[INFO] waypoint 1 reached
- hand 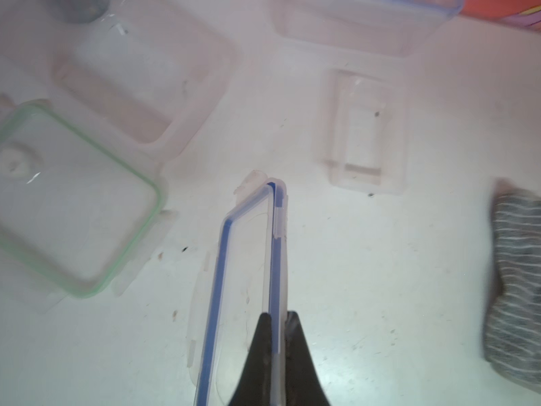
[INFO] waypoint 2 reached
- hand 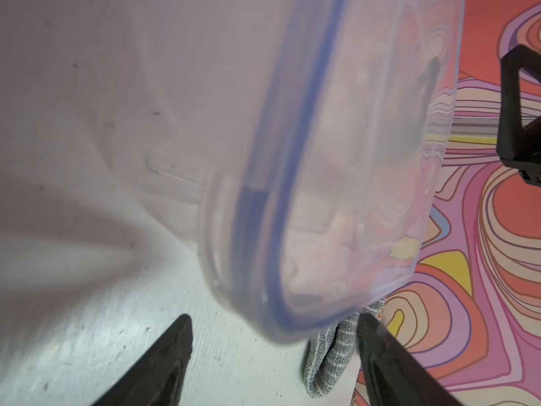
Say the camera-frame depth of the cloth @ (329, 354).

10.9 in

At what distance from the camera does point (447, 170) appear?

23.3 in

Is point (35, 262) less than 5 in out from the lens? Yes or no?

Yes

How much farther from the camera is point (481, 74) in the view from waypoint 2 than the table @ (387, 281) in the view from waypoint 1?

5.0 in

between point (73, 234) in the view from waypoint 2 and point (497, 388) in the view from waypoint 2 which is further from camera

Point (497, 388) in the view from waypoint 2

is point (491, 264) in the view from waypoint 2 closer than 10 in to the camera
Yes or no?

No

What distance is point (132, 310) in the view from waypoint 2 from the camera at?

4.2 in

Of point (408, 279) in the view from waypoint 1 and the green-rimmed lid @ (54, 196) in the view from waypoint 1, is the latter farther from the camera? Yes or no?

No

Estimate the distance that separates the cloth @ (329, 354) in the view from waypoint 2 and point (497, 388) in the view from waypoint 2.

19.5 in

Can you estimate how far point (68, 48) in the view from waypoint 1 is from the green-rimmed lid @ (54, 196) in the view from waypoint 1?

7.0 in

